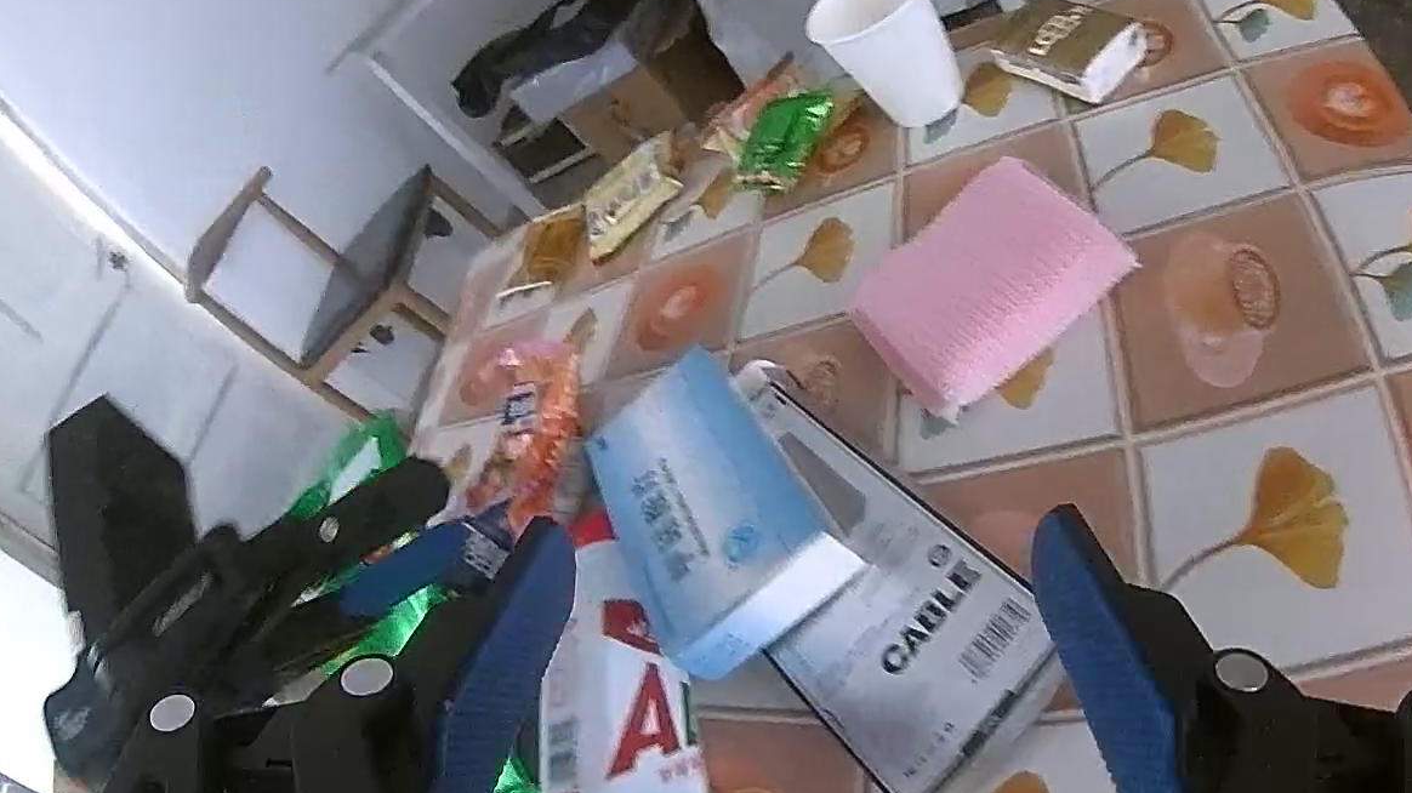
Is the pink sponge too broad to fit between fingers with a 22 centimeters opening? (yes/no)
no

In the image, going from the white paper cup to the pink sponge, is the direction up or down?
down

Going by the picture alone, is the small gold pack up or down from the pink sponge? One word.
up

